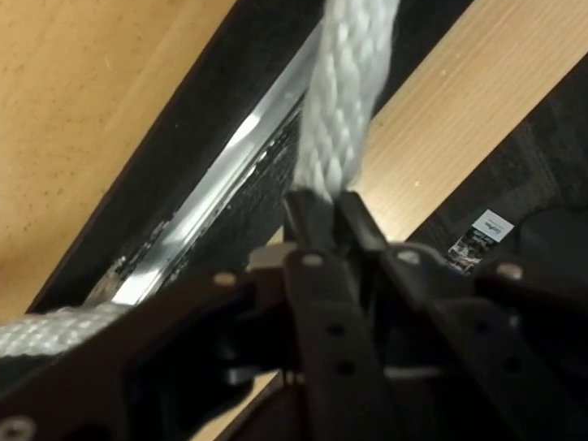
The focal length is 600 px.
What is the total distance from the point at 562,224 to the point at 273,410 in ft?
4.584

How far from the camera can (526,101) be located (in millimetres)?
303

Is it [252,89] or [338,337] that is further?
[252,89]

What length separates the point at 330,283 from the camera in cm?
11.4

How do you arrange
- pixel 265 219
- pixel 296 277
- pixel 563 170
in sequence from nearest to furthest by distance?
pixel 296 277
pixel 265 219
pixel 563 170

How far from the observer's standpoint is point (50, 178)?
0.943ft

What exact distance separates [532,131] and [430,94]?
110.5cm

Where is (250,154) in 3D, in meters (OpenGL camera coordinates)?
(-0.017, 0.026, -0.234)

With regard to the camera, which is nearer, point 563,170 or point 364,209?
point 364,209

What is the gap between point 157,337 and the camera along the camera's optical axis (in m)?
0.100

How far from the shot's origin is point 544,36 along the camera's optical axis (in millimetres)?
289

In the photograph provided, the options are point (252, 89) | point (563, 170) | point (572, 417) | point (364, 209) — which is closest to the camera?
point (572, 417)

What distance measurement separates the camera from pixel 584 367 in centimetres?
11.5

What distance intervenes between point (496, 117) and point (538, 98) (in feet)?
0.069

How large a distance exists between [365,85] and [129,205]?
0.124 metres

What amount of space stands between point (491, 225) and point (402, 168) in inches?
45.93

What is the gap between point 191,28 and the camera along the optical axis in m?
0.263

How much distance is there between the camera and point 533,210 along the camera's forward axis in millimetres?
1403

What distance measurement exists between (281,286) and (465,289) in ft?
0.118

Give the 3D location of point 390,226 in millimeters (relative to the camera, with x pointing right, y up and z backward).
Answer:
(51, -4, -328)

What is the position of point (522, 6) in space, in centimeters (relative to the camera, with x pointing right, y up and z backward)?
(10.3, 9.7, -28.1)

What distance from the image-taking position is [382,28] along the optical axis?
150 mm

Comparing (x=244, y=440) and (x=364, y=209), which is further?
(x=364, y=209)
